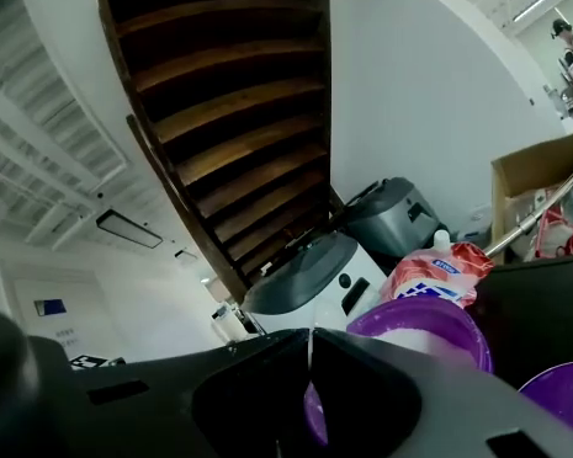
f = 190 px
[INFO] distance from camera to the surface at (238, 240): 169.5 cm
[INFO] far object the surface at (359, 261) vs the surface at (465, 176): The surface at (465, 176)
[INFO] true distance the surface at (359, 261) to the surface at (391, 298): 42.1 cm
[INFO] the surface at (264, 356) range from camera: 7.0 cm
